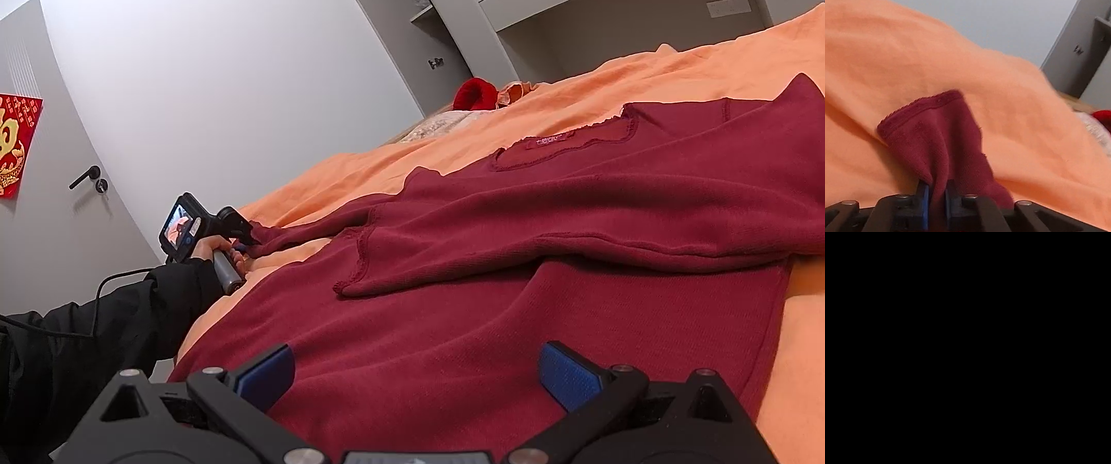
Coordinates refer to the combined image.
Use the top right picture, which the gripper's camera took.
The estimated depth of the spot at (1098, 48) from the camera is 186.4 cm.
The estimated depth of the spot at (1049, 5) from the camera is 142.5 cm.
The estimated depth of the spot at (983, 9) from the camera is 127.2 cm.
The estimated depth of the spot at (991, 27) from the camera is 136.0 cm.
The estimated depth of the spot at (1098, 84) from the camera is 159.1 cm.
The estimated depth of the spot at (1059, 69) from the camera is 182.1 cm.
